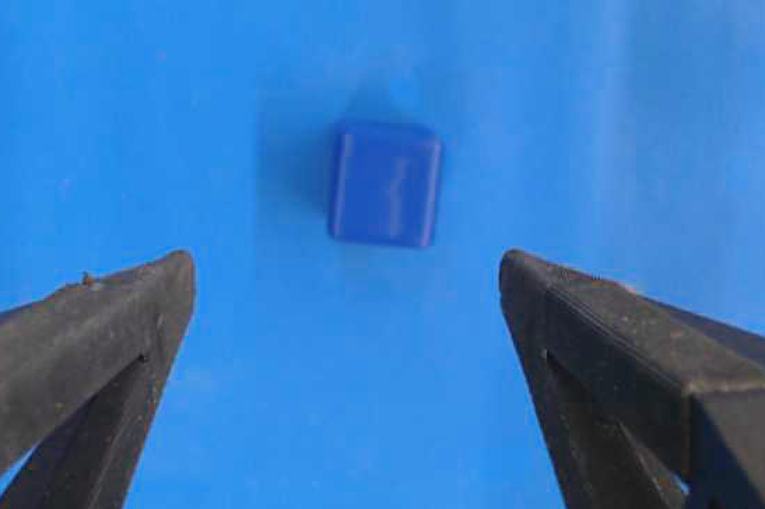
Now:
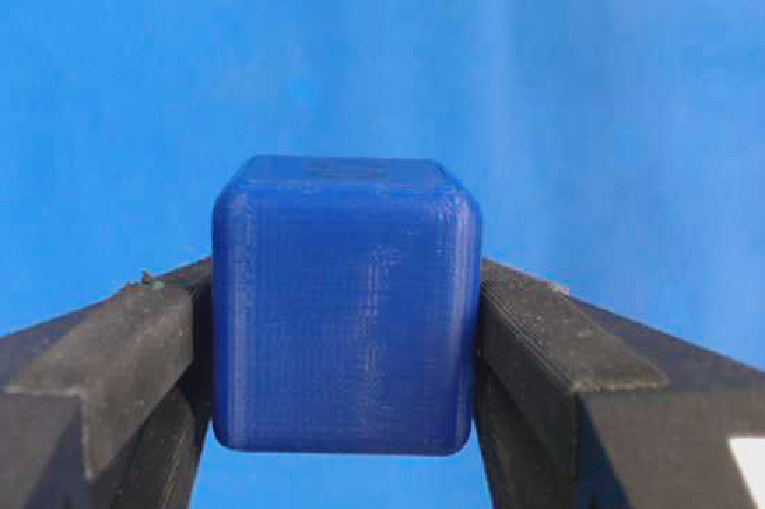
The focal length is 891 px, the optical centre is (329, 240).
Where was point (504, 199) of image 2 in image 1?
[602, 218]
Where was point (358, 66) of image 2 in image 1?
[464, 67]
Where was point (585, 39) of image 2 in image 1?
[705, 57]
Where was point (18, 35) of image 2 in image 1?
[106, 9]
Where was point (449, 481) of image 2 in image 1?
[516, 502]
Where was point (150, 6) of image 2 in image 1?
out of view
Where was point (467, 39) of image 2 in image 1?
[581, 48]
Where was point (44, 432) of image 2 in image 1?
on the gripper
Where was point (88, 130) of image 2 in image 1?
[173, 115]
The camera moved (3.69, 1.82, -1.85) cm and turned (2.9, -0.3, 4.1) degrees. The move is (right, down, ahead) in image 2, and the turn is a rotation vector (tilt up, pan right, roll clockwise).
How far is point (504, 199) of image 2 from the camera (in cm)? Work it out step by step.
Same point in image 1: (602, 218)
Lens distortion: small
Corrected for the turn = (602, 218) rotated by (-2.9, 0.3, -4.1) degrees = (606, 243)
Shift in x = 606 - 504 = 102 px
Pixels from centre = 606 - 329 = 277 px
Depth = (focal length * move right - pixels from centre * move ahead) / shift = (891 * 3.69 - 277 * (-1.85)) / 102 = (3287.79 - (-512.45)) / 102 = 3800.24 / 102 = 37.3 cm
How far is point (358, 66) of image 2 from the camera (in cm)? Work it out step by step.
Same point in image 1: (464, 67)
Lens distortion: small
Corrected for the turn = (464, 67) rotated by (-2.9, 0.3, -4.1) degrees = (457, 104)
Shift in x = 457 - 358 = 99 px
Pixels from centre = 457 - 329 = 128 px
Depth = (focal length * move right - pixels from centre * move ahead) / shift = (891 * 3.69 - 128 * (-1.85)) / 99 = (3287.79 - (-236.8)) / 99 = 3524.59 / 99 = 35.6 cm
